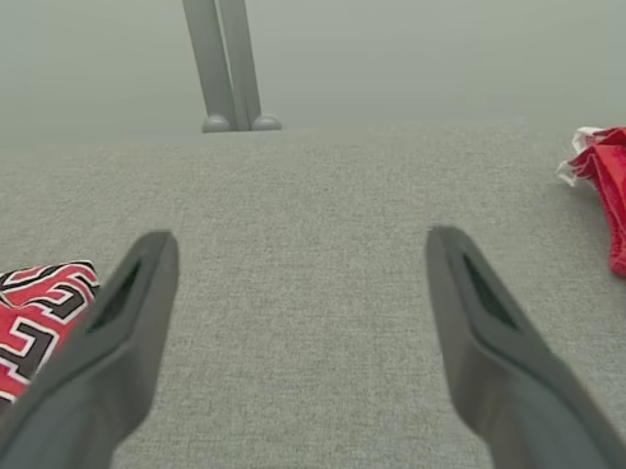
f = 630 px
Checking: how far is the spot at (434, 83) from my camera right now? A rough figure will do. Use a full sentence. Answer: In this image, the depth of the spot at (434, 83) is roughly 0.76 meters.
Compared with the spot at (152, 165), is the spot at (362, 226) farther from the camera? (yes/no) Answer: No.
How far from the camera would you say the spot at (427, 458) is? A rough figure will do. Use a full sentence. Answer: The camera is separated from the spot at (427, 458) by 0.26 meters.
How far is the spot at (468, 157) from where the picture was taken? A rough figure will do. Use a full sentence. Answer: In camera coordinates, the spot at (468, 157) has a depth of 0.44 meters.
